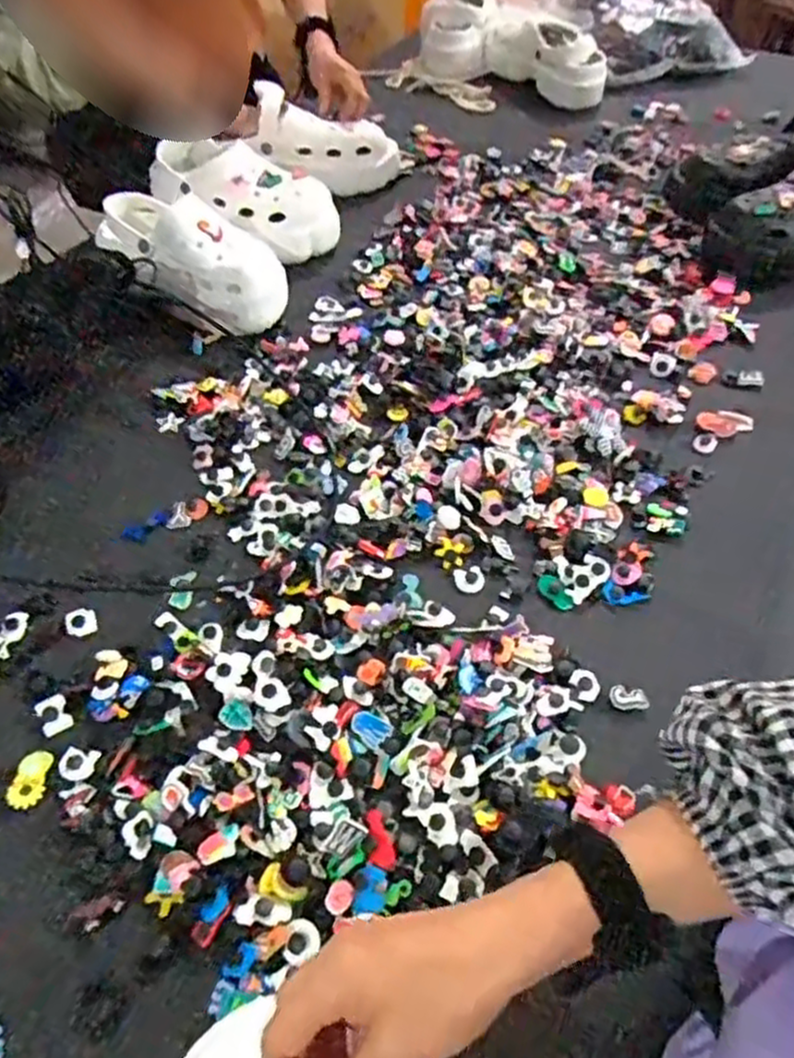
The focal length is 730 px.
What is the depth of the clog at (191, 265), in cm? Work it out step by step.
Edges: (103, 201), (285, 308)
True size: about 24.4 cm
Size in the image = sqrt((285 - 103)^2 + (308 - 201)^2) = 211 px
Distance = focal length * true size / size in the image = 730 * 24.4 / 211 = 84.4 cm
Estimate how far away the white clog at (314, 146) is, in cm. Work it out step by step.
Edges: (258, 117), (400, 174)
True size: about 20.4 cm
Size in the image = sqrt((400 - 258)^2 + (174 - 117)^2) = 153 px
Distance = focal length * true size / size in the image = 730 * 20.4 / 153 = 97.3 cm
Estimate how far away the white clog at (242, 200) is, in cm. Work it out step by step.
Edges: (156, 148), (338, 242)
True size: about 26.3 cm
Size in the image = sqrt((338 - 156)^2 + (242 - 148)^2) = 205 px
Distance = focal length * true size / size in the image = 730 * 26.3 / 205 = 93.7 cm
